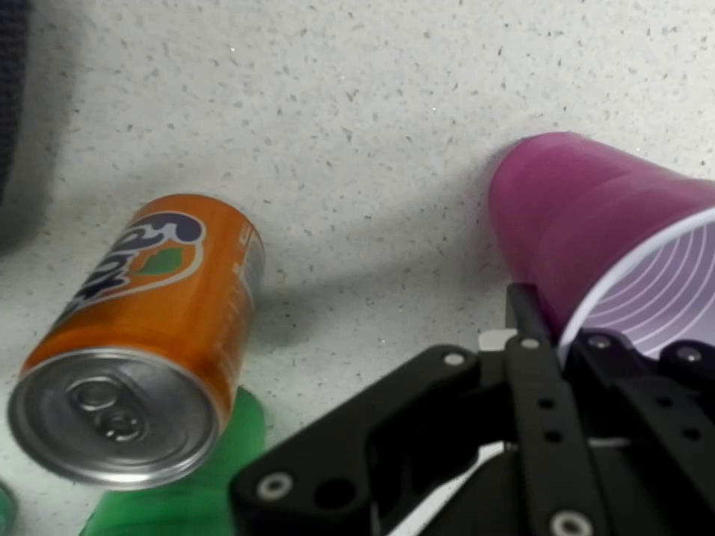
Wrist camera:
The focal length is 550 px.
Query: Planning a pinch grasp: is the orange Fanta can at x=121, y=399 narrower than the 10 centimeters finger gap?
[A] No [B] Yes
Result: B
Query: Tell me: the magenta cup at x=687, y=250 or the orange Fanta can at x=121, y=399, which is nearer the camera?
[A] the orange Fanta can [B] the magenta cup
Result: A
